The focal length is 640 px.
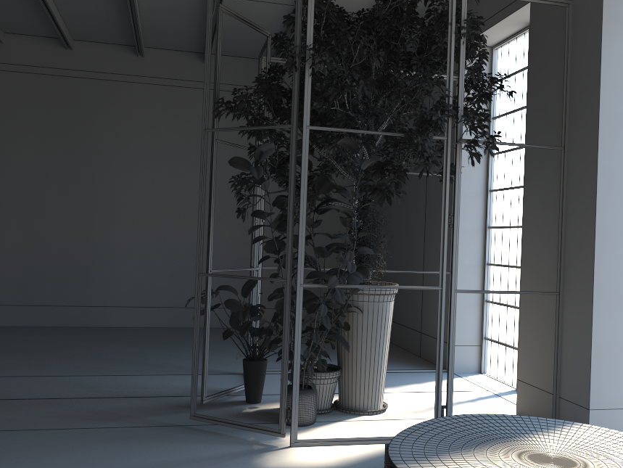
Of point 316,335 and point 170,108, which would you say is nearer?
point 316,335

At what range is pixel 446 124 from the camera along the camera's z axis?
4.78 metres

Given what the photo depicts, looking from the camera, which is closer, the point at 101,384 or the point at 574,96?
the point at 574,96

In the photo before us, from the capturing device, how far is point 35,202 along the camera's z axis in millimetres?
9651

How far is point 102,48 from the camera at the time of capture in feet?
32.3

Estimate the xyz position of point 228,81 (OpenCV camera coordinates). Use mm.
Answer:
(-1326, -2424, 10251)

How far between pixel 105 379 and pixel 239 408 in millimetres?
1705

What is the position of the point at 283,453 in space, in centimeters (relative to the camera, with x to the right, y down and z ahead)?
(-19, 149, 439)

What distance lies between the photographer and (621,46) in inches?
183

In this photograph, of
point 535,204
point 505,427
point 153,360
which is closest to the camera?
point 505,427

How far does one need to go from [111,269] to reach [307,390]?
573 cm

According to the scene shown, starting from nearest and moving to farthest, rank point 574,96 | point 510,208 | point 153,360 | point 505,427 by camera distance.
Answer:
point 505,427
point 574,96
point 510,208
point 153,360

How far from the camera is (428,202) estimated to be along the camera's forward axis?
26.9 feet

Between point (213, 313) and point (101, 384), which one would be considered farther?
point (213, 313)

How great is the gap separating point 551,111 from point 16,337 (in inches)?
284

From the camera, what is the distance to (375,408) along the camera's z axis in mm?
5484

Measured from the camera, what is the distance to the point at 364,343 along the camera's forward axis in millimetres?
5412

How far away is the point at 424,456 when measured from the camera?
3316 mm

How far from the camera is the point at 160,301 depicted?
10.0 m

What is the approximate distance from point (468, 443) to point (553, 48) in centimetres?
335

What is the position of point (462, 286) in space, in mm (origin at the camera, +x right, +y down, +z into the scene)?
(1724, 597, 7319)

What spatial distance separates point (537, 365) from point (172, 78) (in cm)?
718

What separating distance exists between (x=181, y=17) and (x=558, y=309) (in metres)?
6.14
